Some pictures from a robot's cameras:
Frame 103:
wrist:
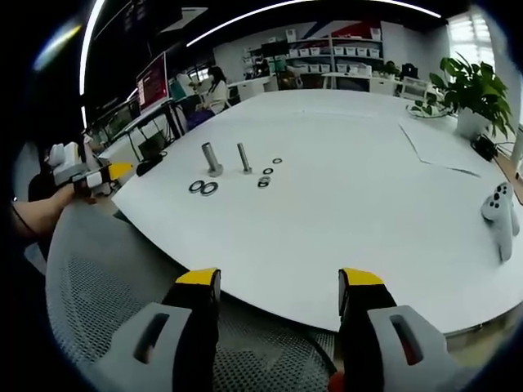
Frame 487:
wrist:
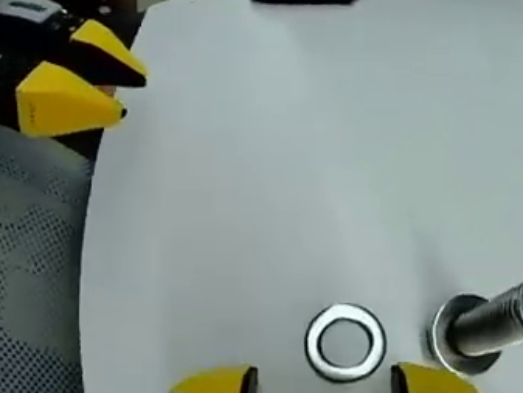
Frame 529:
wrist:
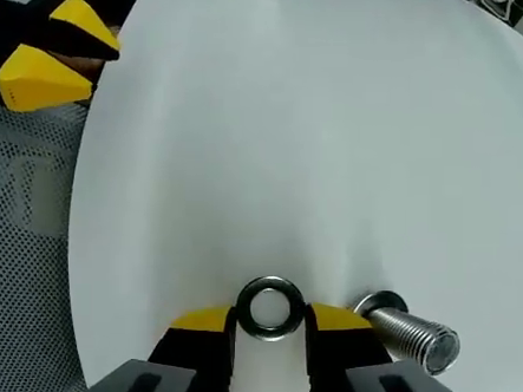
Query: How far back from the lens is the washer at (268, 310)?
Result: about 12.3 centimetres
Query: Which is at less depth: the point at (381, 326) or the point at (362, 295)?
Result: the point at (381, 326)
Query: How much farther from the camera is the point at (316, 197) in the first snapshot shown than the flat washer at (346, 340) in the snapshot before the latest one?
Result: 11.3 centimetres
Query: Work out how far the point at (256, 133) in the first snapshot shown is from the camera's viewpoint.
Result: about 48.0 centimetres
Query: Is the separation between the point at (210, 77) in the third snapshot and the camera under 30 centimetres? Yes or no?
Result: yes
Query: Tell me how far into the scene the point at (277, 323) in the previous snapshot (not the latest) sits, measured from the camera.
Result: about 14.1 centimetres
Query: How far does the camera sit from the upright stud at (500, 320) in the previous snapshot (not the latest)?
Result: about 7.5 centimetres
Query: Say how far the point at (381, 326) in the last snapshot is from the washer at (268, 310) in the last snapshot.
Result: about 5.9 centimetres
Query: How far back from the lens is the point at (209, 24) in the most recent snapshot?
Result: about 17.8 centimetres
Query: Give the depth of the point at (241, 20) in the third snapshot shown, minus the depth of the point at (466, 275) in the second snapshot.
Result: 4.2 centimetres
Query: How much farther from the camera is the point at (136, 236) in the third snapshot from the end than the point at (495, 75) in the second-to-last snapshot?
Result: 4.9 centimetres
